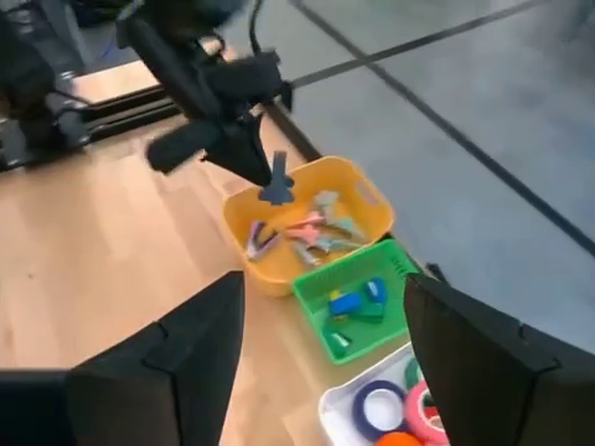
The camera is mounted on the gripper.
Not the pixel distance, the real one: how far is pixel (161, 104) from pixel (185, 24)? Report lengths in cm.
42.1 centimetres
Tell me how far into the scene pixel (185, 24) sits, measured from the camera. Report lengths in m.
0.335 metres
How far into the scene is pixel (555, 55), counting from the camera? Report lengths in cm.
251.7 centimetres
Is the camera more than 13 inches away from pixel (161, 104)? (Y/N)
Y
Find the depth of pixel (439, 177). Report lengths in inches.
72.4 inches
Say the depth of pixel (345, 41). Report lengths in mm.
2465 millimetres
